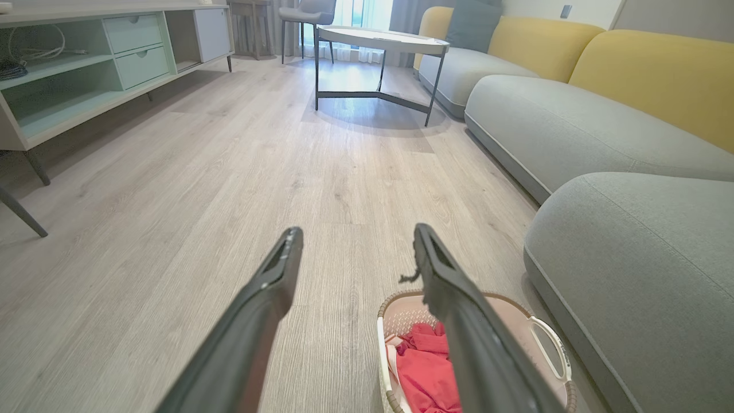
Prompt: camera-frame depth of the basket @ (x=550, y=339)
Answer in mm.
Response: about 458 millimeters

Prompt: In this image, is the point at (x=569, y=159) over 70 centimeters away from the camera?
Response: yep

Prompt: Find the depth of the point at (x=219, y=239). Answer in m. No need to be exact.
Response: about 0.80 meters

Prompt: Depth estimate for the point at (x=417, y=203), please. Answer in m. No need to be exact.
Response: about 1.05 meters

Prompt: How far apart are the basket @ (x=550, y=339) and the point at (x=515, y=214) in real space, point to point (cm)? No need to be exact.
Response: about 66 centimeters

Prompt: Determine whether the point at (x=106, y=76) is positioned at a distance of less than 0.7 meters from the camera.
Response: nope

